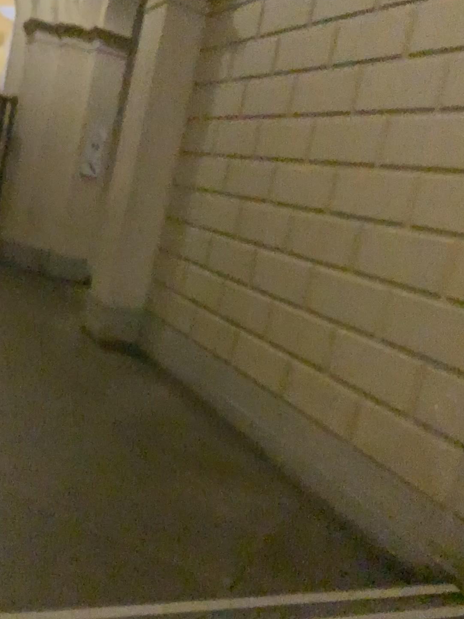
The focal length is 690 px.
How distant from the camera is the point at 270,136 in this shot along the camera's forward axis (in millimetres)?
4513

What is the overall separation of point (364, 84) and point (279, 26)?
1130mm

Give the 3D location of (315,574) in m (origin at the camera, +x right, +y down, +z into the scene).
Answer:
(0.34, 1.07, 2.84)

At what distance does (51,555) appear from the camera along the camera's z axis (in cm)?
250

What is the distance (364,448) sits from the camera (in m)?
3.40

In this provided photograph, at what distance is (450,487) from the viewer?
2.90 metres

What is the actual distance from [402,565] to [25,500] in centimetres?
161

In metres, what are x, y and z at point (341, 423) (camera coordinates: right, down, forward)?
(0.56, 0.58, 3.56)

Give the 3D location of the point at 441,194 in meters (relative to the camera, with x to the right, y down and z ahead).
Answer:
(0.94, -0.52, 3.15)

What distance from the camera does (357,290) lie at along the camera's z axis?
3578mm

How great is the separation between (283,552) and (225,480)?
70 cm

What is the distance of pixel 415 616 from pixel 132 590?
926mm

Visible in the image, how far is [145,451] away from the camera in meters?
3.76

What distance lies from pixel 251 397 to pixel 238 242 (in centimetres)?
108

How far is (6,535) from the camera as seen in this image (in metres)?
2.56

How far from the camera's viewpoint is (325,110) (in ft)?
13.2

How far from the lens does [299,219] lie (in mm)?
4098
